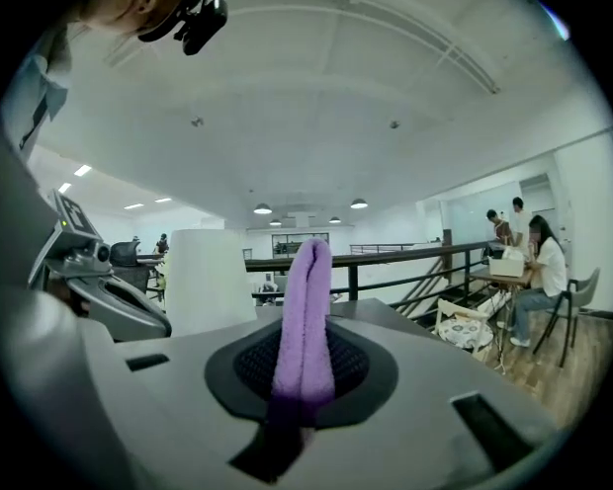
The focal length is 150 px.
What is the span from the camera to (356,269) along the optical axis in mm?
980

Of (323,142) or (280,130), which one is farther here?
(323,142)

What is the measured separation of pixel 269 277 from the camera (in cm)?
813.3

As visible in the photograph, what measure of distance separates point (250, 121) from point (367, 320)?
11.298 feet

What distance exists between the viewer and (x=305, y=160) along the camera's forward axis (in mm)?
3681

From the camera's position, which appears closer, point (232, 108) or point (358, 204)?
point (232, 108)

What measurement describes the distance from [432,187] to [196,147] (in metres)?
5.38

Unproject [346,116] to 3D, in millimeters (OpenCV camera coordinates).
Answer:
(791, -2513, 2279)

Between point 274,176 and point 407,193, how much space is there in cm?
393.3

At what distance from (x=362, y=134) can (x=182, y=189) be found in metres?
4.19

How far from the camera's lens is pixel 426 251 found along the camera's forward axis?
103.1 centimetres

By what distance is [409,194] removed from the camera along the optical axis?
3430 millimetres

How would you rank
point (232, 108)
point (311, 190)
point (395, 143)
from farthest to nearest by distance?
point (311, 190)
point (395, 143)
point (232, 108)

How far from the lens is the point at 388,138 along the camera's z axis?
2748mm

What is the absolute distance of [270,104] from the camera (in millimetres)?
1949

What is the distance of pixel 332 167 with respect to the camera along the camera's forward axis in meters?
4.03

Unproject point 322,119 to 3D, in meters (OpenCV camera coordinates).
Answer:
(0.328, -2.485, 2.375)

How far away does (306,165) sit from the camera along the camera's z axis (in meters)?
3.91

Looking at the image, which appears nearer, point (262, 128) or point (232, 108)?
point (232, 108)

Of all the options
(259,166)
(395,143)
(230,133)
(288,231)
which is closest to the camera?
(230,133)

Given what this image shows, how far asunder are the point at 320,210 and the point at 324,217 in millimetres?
391

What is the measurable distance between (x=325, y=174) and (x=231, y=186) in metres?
3.10

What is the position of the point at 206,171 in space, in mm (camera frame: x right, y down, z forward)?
(-2487, -1807, 3017)
